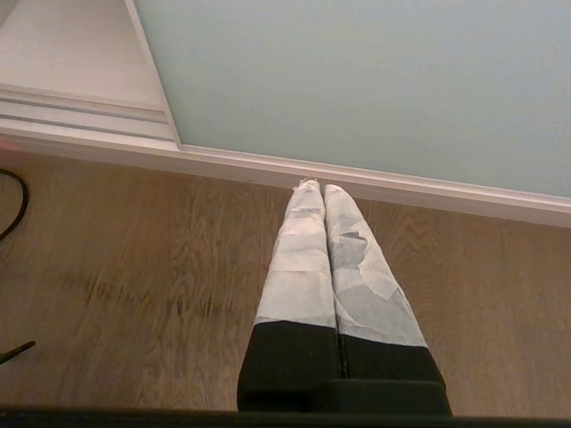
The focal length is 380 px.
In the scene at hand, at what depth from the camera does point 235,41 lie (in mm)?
513

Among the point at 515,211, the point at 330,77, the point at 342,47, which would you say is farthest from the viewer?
the point at 515,211

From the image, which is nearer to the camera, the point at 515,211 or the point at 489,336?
the point at 489,336

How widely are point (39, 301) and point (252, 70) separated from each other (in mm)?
550

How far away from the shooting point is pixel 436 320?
0.706 m

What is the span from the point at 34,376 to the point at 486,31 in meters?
0.837

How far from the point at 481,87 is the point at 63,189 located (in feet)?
2.541

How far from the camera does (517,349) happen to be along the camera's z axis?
27.17 inches

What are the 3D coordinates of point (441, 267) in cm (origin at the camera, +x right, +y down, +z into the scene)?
(30.6, 10.4, 75.1)

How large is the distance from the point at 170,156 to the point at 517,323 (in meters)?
0.739

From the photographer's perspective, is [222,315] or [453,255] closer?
[222,315]

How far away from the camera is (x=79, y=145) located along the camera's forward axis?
77.5cm

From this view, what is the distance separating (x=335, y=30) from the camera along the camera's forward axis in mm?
476

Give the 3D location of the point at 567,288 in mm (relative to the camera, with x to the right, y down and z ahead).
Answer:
(553, 145, 746)

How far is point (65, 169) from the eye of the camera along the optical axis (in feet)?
2.613

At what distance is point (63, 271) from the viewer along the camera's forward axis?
2.317ft

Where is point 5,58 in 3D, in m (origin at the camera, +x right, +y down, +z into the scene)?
(-0.600, -0.334, 0.816)

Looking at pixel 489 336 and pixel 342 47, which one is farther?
pixel 489 336

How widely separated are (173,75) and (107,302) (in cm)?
41.3

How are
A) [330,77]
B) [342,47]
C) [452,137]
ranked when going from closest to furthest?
[342,47] < [330,77] < [452,137]

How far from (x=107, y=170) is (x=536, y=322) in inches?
35.33

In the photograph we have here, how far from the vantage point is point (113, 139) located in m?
0.757

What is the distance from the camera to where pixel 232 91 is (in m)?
0.598
